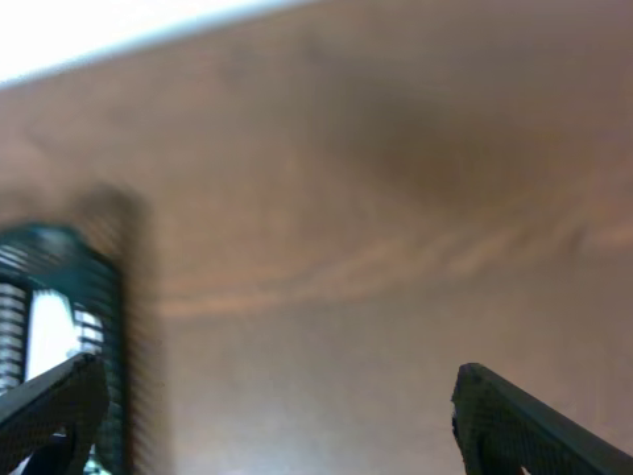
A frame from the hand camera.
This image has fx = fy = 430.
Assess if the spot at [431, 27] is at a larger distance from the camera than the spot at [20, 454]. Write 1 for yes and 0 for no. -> 1
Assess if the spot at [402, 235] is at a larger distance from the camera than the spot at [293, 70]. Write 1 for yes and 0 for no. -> 0
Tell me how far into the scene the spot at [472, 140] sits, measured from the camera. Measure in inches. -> 16.0 inches
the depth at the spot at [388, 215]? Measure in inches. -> 15.6 inches
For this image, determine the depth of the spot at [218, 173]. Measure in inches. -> 17.0 inches
